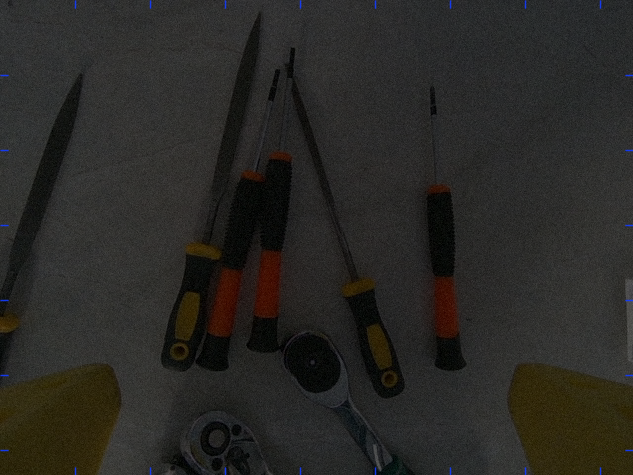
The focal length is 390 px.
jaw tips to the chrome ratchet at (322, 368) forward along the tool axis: 7cm
